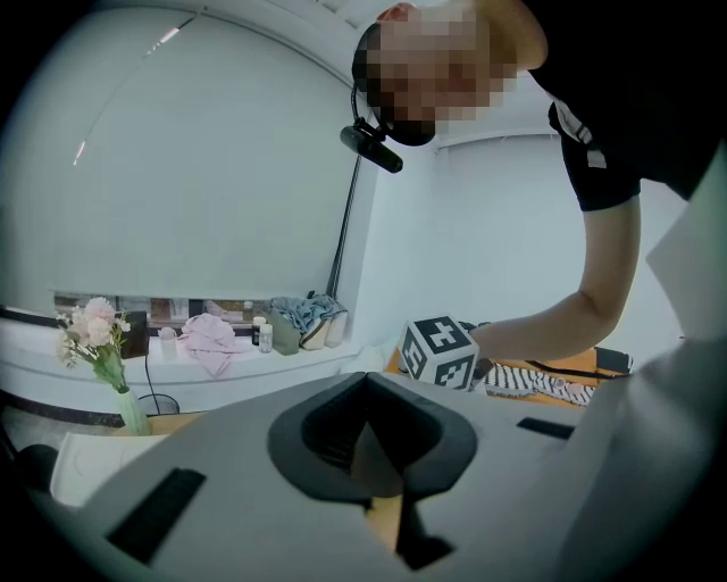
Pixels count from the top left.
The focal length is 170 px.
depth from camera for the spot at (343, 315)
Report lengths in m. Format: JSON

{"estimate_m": 1.118}

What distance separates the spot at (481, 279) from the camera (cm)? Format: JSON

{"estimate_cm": 149.3}

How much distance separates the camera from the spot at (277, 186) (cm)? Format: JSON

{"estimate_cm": 90.3}

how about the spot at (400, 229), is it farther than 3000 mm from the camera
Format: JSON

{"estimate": false}

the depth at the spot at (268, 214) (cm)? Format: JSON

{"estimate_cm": 91.2}

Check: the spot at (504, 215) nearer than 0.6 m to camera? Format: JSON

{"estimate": false}

